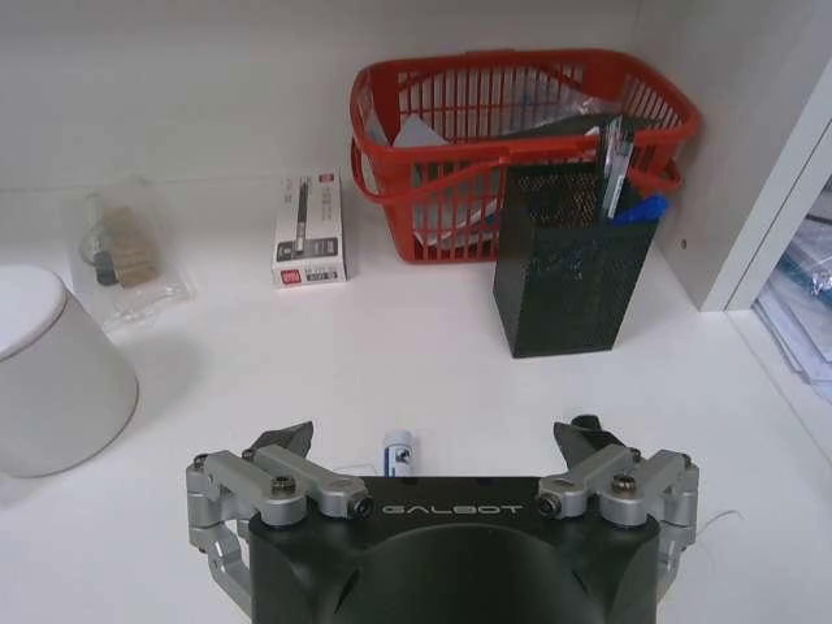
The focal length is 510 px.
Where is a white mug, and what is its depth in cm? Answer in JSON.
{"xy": [52, 371], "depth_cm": 27.1}
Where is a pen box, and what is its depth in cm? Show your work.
Position in the image: (310, 233)
Edges: (275, 232), (342, 227)
Size in the image = sqrt((342 - 275)**2 + (232 - 227)**2) = 67 px
True size ~ 5.7 cm
Distance from the camera = focal length * true size / size in the image = 510 * 5.7 / 67 = 43.4 cm
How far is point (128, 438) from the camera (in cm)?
32.0
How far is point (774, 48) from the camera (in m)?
0.29
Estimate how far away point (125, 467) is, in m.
0.31
